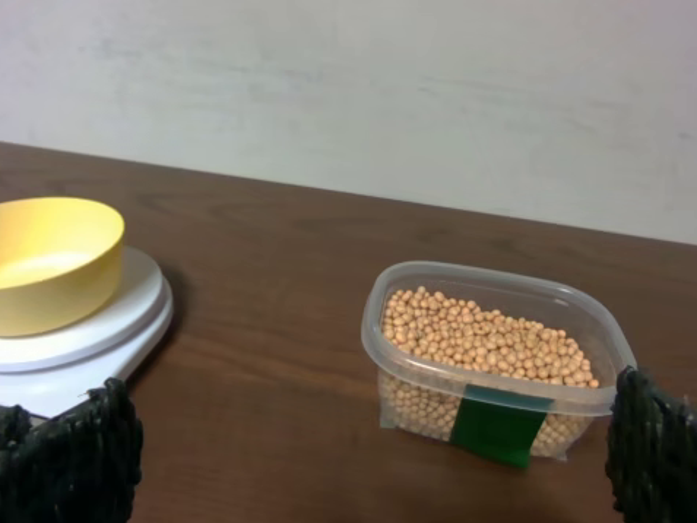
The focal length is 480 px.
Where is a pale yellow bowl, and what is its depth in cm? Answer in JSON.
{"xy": [16, 265], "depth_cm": 33.8}
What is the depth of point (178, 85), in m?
0.587
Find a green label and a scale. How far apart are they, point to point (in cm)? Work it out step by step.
Green label: pixel (494, 431), depth ~ 27.2 cm
Scale: pixel (37, 371), depth ~ 28.4 cm
Difference across the image ~ 27.5 cm
Depth difference = 28.4 - 27.2 = 1.2 cm
Distance = sqrt(difference across the image**2 + depth difference**2) = sqrt(27.5**2 + 1.2**2) = 27.5 cm
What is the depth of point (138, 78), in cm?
59.0
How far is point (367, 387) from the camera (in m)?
0.330
